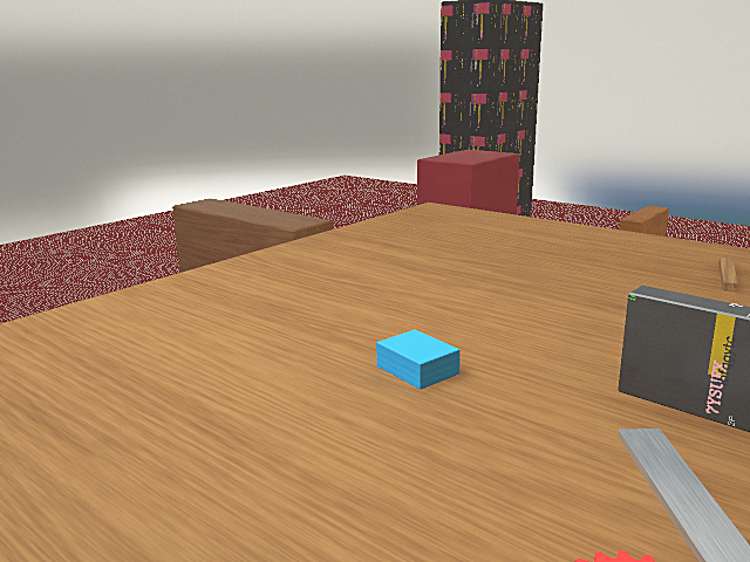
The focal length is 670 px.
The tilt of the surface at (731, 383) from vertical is 0 degrees.
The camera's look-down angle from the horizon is 18 degrees.
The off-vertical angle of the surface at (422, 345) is 90 degrees.
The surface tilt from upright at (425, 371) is 0 degrees.
